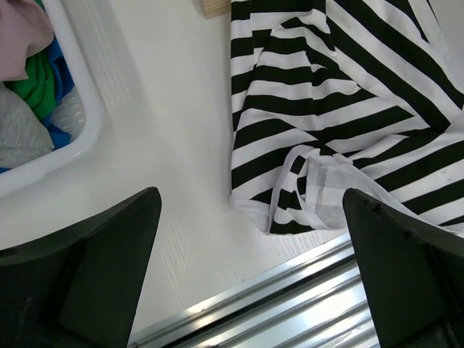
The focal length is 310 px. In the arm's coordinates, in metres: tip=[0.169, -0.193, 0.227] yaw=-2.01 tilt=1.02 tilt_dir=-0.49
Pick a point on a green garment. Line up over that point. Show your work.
Green garment: at (36, 89)
Where the gripper would land: (239, 201)
Offset right in the image ≈ -0.204 m
Offset up in the image ≈ 0.105 m
Image right, in the arm's axes = (cos(yaw), sin(yaw)) = (cos(-2.01), sin(-2.01)) = (-0.425, -0.905)
Image up, in the arm's axes = (-sin(yaw), cos(yaw)) = (0.905, -0.425)
Move = offset right × image right + offset up × image up = -0.204 × (-0.425, -0.905) + 0.105 × (0.905, -0.425) = (0.182, 0.140) m
Goal = tip + move = (0.169, -0.193) + (0.182, 0.140) = (0.351, -0.053) m
Distance to move = √(0.182² + 0.140²) = 0.230 m
Already lined up (within 0.02 m)? 0.230 ≥ 0.02, so no
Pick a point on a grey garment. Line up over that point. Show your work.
Grey garment: at (26, 140)
Where the gripper would land: (239, 201)
Offset right in the image ≈ -0.206 m
Offset up in the image ≈ 0.053 m
Image right, in the arm's axes = (cos(yaw), sin(yaw)) = (cos(-2.01), sin(-2.01)) = (-0.425, -0.905)
Image up, in the arm's axes = (-sin(yaw), cos(yaw)) = (0.905, -0.425)
Move = offset right × image right + offset up × image up = -0.206 × (-0.425, -0.905) + 0.053 × (0.905, -0.425) = (0.136, 0.164) m
Goal = tip + move = (0.169, -0.193) + (0.136, 0.164) = (0.305, -0.029) m
Distance to move = √(0.136² + 0.164²) = 0.213 m
Already lined up (within 0.02 m)? 0.213 ≥ 0.02, so no
